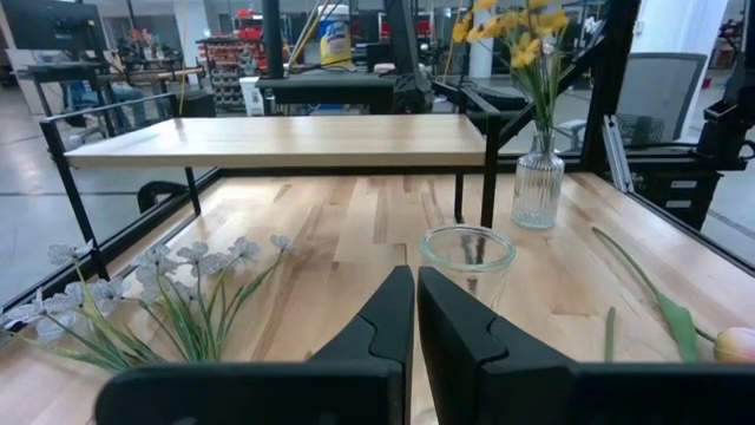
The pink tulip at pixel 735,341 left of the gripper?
Nope.
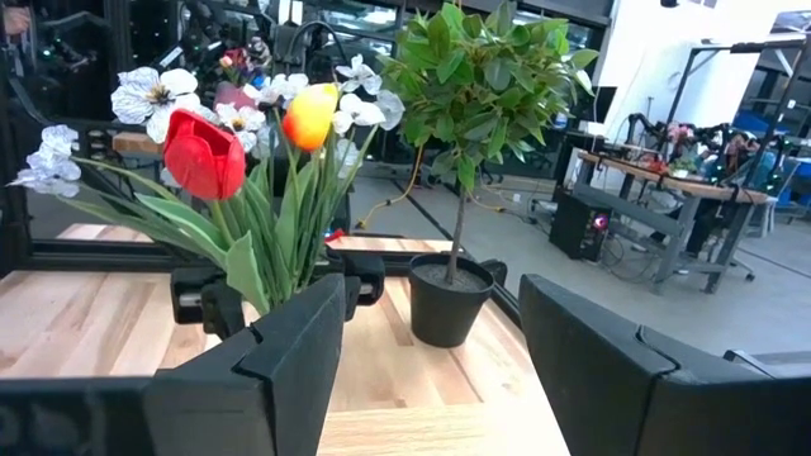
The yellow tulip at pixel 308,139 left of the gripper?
Yep.
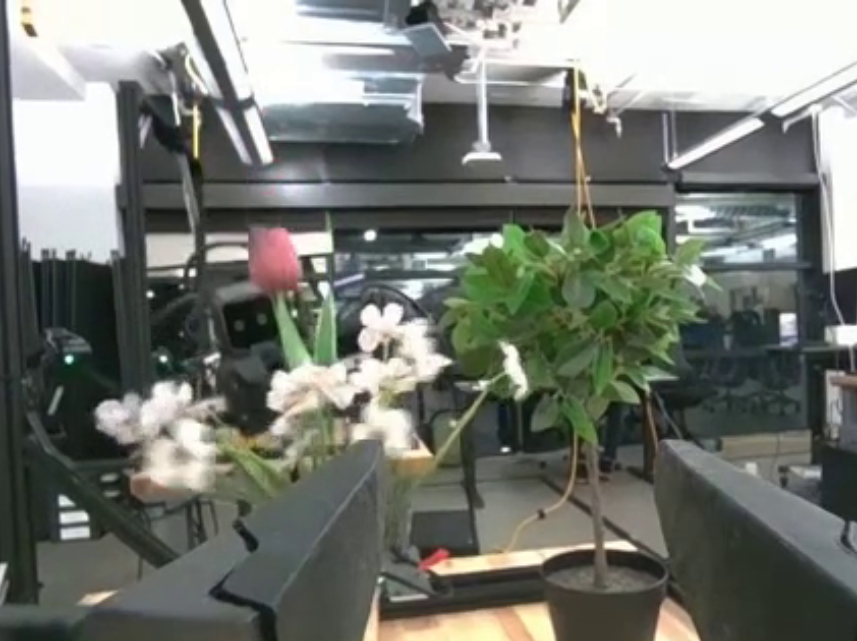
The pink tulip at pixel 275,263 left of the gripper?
Yep.
